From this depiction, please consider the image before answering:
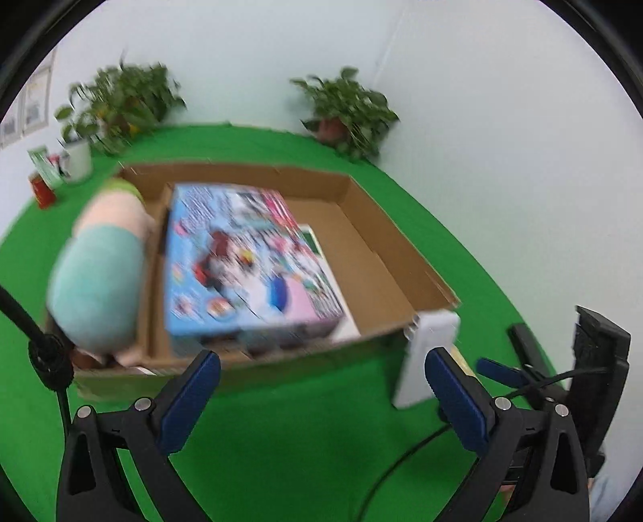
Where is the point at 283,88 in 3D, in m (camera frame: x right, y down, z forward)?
(-0.148, -0.766, 0.789)

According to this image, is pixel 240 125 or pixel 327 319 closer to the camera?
pixel 327 319

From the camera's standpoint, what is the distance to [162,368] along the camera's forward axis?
5.23 inches

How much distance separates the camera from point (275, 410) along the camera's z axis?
0.198m

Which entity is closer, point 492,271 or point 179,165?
point 179,165

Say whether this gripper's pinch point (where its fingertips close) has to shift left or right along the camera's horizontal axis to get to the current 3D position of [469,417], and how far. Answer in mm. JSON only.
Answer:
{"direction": "right", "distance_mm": 50}

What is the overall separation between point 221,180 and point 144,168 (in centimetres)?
14.5

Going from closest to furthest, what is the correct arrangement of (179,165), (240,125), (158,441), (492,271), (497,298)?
(158,441)
(179,165)
(497,298)
(492,271)
(240,125)

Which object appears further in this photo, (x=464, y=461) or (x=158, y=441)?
(x=464, y=461)

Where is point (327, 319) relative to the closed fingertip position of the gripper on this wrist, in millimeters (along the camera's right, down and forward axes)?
(7, 1, 62)

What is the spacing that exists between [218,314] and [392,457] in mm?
212

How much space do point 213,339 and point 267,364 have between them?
1.73 inches

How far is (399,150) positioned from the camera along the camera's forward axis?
0.823 m

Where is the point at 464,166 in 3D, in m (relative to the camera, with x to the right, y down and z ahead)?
(0.443, -0.332, 0.600)

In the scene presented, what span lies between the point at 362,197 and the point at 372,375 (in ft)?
1.034

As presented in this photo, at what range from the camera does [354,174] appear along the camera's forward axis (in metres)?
0.736

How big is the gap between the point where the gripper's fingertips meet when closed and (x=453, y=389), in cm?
7.6

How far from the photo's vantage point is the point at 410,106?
722 mm

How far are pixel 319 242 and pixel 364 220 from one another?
0.347 feet

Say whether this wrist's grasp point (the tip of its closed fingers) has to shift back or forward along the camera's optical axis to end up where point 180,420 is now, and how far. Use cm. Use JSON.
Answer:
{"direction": "back", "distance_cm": 6.8}

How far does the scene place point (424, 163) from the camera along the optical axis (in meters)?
0.732

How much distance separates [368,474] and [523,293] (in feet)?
1.989

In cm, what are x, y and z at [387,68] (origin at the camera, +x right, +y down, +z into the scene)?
(29.8, -90.6, 76.1)

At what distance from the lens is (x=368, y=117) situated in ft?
2.541

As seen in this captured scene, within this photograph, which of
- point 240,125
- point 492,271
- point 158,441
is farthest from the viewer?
point 240,125

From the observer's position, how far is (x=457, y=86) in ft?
1.727

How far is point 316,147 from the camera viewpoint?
856 millimetres
